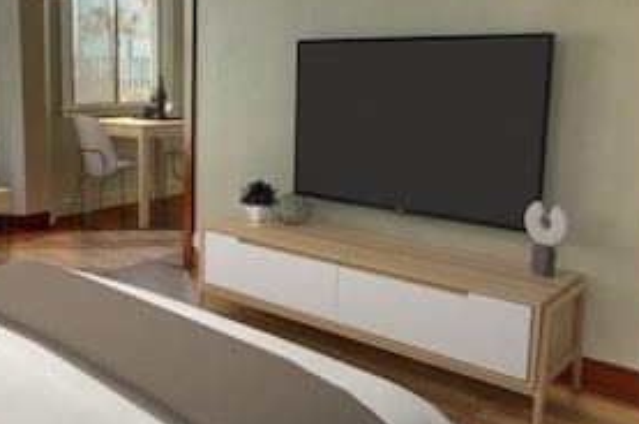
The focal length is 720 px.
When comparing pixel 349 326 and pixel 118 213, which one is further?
pixel 118 213

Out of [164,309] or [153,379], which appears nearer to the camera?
[153,379]

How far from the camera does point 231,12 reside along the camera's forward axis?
4.08 m

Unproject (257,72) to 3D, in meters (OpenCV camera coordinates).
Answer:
(-0.36, -0.79, 4.06)

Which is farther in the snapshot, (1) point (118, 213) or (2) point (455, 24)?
(1) point (118, 213)

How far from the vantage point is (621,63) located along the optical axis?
2986 millimetres

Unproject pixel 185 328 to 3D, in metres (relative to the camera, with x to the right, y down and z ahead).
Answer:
(-0.38, 0.32, 2.00)

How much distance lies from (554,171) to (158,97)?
12.6ft

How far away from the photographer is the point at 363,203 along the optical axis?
3687mm

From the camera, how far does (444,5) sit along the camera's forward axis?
11.0 feet

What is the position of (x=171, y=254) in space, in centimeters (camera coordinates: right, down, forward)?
(-106, 30, 506)

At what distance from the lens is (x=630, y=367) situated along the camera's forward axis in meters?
3.17

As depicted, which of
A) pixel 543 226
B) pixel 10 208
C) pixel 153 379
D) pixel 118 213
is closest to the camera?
pixel 153 379

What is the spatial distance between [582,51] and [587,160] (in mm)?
432

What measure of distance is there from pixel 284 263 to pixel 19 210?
2911 mm

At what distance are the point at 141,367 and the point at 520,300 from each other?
1620 millimetres

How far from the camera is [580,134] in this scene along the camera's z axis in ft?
10.2

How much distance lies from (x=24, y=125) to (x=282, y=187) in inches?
94.0

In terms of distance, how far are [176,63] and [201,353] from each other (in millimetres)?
5329

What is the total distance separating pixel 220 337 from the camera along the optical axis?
1964 millimetres

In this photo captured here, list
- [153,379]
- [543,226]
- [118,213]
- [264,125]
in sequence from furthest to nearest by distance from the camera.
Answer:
[118,213] > [264,125] > [543,226] > [153,379]

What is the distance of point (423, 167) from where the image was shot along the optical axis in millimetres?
3440

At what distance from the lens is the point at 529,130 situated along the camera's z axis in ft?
10.3
